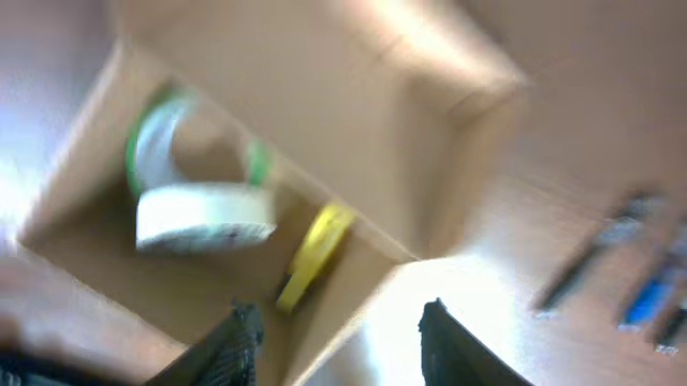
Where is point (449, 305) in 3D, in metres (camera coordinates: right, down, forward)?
(0.101, 0.105, 0.323)

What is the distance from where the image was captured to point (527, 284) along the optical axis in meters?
0.318

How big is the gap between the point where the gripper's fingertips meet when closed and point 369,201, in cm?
10.5

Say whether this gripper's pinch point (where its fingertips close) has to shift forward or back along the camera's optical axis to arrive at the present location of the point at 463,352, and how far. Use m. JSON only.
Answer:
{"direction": "back", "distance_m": 0.029}

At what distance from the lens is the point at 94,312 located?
321 millimetres

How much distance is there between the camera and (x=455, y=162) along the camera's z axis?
22.4 centimetres

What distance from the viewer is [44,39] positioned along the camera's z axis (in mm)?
253

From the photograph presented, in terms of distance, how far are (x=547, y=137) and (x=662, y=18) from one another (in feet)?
0.371

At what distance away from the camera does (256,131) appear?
173 mm

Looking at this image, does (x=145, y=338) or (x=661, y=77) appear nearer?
(x=661, y=77)

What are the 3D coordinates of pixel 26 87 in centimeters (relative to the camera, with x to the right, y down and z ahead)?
(-23.9, -8.0, 26.3)

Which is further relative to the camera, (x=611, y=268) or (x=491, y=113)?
(x=611, y=268)

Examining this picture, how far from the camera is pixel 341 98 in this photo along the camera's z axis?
19.7cm

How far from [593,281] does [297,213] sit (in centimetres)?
27.8

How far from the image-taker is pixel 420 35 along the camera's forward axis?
0.233 meters

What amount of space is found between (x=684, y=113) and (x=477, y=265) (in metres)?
0.203

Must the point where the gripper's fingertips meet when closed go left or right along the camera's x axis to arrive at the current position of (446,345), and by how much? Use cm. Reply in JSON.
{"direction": "right", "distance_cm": 2.2}

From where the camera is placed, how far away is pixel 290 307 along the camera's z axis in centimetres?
30.3

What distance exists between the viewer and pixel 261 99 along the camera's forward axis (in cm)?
17.6

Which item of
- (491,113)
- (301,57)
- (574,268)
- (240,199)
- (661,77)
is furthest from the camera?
(574,268)

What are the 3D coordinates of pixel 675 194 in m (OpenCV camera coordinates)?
(0.287, 0.002, 0.296)

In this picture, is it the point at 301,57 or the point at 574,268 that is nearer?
the point at 301,57

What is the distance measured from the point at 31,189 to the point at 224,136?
0.170 metres

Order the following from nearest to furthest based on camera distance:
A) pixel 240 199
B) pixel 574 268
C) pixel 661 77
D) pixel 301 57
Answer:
pixel 301 57 < pixel 240 199 < pixel 661 77 < pixel 574 268

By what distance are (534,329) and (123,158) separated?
38.0 cm

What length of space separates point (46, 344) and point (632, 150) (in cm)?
55.3

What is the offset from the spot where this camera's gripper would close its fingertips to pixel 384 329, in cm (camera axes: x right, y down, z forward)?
(4.2, 9.6, 23.4)
